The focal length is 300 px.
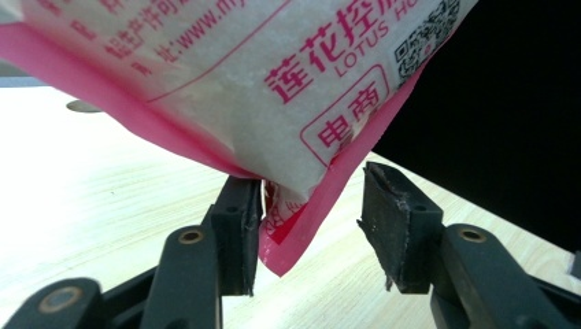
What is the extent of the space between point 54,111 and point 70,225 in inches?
7.58

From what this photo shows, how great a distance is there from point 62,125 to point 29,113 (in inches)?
1.67

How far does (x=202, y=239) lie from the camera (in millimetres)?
67

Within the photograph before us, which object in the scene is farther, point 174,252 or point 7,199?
point 7,199

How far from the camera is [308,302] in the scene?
170 millimetres

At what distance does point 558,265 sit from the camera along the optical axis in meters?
0.237

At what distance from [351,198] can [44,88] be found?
1.257ft

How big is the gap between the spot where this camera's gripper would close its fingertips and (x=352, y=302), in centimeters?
10.0

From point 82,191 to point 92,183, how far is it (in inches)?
0.44

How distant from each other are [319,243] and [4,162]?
250 mm

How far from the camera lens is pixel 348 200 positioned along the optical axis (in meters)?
0.266

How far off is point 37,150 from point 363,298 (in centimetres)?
28.4

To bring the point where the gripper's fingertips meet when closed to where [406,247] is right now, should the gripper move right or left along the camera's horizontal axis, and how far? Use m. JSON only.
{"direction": "right", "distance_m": 0.020}

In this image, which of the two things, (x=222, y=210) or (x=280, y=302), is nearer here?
(x=222, y=210)

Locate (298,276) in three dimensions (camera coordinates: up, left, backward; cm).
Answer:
(-6.9, -0.5, -18.4)

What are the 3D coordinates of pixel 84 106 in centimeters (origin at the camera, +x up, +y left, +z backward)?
(6.6, 23.4, -33.5)

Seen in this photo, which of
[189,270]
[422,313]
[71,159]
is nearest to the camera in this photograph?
[189,270]

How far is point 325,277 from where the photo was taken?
18.8cm

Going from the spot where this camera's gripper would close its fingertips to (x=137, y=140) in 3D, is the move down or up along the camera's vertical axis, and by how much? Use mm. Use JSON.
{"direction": "up", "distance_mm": 31}

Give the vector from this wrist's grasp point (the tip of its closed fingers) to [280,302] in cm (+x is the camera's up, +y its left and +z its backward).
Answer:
(-7.0, 1.5, -5.4)

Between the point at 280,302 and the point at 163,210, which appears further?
the point at 163,210

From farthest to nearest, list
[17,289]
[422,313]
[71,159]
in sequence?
[71,159]
[422,313]
[17,289]

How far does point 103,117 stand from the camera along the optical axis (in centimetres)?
31.9

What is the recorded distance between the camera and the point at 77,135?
0.280 metres

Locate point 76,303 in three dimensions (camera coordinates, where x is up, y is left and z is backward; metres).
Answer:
(-0.023, 0.036, -0.049)

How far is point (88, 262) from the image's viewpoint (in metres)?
0.167

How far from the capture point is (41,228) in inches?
7.13
